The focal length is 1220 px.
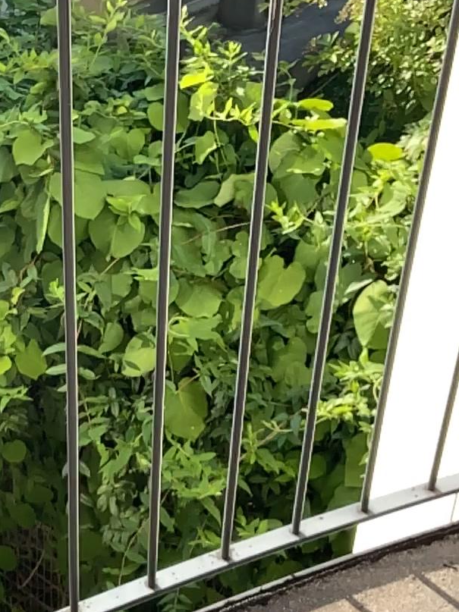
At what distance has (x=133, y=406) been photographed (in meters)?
4.04

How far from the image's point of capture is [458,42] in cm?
210

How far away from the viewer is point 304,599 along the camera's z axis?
1852mm

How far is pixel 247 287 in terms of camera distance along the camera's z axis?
7.02 ft

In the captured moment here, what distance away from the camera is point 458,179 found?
2.12 m

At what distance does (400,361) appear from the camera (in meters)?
2.36

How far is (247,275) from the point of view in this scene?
2.10 m
